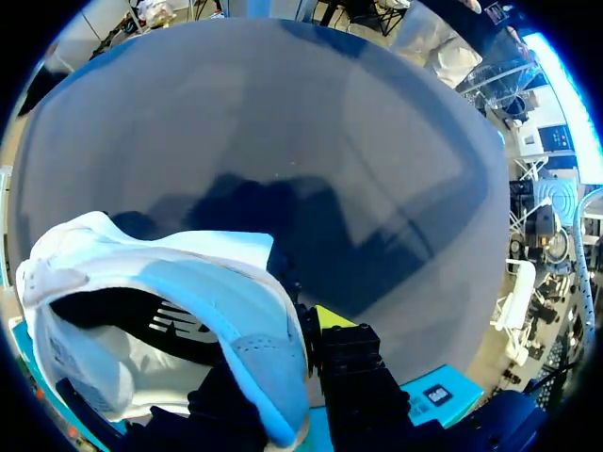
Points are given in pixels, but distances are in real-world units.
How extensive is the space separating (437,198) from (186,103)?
37.5cm

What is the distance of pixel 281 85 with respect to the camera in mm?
198

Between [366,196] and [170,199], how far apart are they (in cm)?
22.6

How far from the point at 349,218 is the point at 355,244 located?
0.102 feet

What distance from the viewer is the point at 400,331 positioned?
0.253m

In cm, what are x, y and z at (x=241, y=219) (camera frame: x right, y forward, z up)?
(-6.0, 20.0, 1.1)

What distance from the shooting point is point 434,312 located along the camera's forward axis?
0.267 metres

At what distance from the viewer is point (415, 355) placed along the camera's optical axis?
26.8 centimetres

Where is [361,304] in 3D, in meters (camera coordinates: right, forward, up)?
(0.078, 0.233, -0.094)

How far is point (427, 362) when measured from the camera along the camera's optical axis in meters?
0.280

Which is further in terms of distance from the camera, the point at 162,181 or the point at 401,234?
the point at 401,234

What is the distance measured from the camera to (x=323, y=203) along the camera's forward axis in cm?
21.7

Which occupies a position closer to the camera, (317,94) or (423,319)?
(317,94)

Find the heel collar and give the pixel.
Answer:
(268,353)

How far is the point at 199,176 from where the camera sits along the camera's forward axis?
18.8 cm

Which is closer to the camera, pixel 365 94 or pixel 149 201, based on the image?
pixel 149 201

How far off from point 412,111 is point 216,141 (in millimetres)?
289

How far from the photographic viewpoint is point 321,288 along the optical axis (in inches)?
8.72
